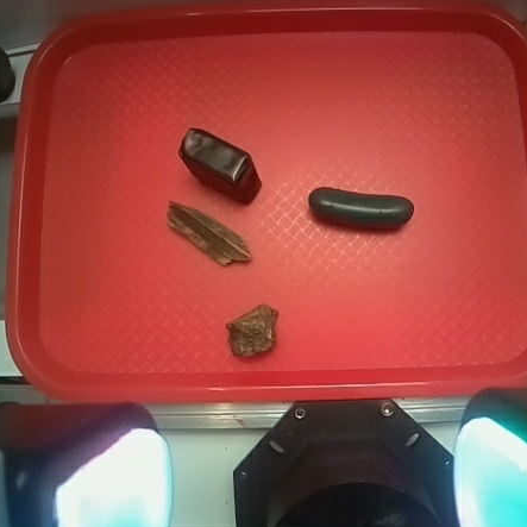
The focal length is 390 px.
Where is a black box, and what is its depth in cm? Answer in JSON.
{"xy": [220, 164], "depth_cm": 25.9}
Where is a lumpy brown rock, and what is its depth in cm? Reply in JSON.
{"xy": [253, 331], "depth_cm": 26.9}
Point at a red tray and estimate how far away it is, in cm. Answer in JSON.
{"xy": [437, 133], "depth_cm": 29.9}
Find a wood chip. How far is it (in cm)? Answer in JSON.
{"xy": [208, 232], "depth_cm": 28.6}
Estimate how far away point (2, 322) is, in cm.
30.7
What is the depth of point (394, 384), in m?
0.270
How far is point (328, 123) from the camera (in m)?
0.301
